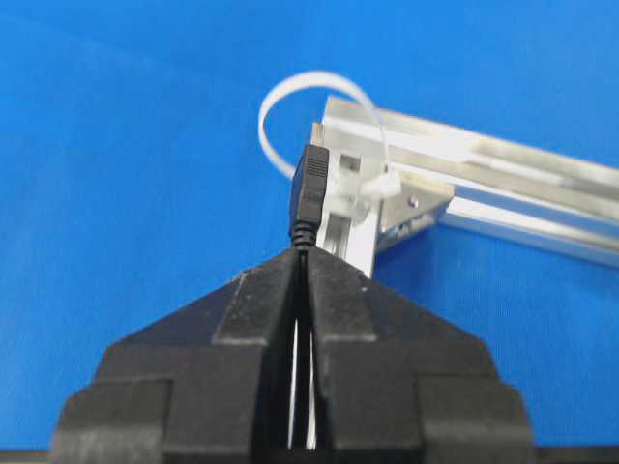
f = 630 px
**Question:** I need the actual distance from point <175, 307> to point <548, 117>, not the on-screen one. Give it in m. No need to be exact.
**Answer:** 0.22 m

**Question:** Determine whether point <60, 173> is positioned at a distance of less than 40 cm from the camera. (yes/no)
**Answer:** Yes

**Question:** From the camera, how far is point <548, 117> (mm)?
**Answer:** 323 mm

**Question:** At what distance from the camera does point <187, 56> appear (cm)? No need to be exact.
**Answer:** 30 cm

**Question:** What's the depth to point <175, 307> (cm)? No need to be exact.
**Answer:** 23 cm

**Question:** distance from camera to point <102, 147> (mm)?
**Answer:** 263 mm

